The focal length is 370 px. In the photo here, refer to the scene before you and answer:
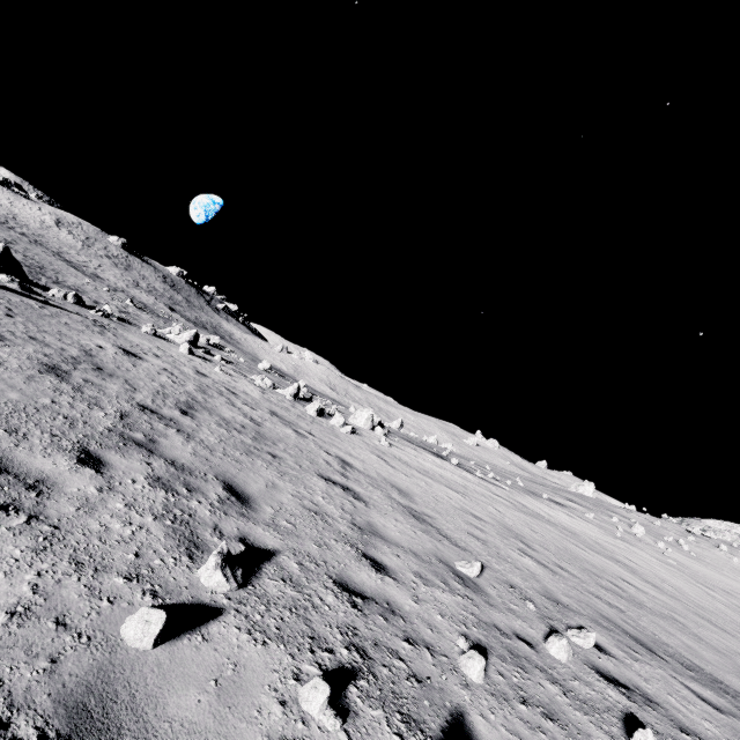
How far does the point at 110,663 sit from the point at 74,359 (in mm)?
8846

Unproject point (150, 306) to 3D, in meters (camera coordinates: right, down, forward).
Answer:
(-27.46, -7.90, 46.38)

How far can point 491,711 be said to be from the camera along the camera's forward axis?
11.7ft

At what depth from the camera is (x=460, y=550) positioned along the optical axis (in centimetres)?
783

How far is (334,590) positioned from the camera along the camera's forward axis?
14.3 ft

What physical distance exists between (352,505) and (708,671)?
318 inches

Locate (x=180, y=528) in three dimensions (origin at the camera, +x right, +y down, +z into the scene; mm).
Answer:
(-2126, 1788, 4160)

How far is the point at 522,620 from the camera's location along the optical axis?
5.87m

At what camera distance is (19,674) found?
2098 millimetres

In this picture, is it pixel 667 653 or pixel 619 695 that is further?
pixel 667 653

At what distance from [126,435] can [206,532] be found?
2749mm

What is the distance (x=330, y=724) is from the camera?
2.63 meters

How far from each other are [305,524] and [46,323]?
1133 cm

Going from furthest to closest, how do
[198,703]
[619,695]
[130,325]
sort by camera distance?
[130,325]
[619,695]
[198,703]

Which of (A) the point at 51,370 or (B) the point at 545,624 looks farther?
(A) the point at 51,370

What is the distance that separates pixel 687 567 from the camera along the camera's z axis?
1823cm

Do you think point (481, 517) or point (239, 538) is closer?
point (239, 538)

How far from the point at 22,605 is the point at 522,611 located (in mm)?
6638

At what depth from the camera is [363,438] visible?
1683cm

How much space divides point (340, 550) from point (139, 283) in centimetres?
7773

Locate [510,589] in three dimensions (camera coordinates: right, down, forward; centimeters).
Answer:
(264, 412, 696)

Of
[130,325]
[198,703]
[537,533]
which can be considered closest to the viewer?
[198,703]

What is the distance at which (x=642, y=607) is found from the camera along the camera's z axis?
9930mm
